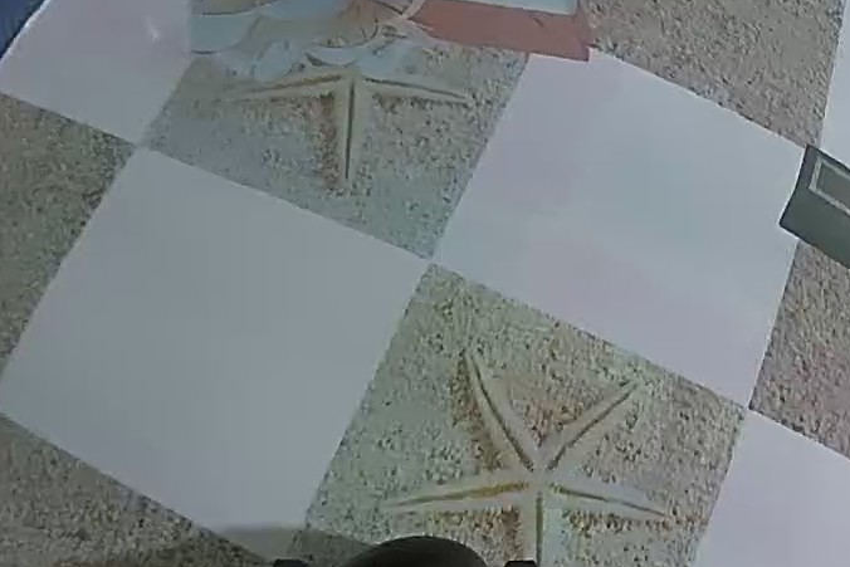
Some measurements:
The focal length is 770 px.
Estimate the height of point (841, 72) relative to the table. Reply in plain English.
It's 0.0 in up.

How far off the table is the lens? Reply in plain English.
The camera is at 5.3 in.

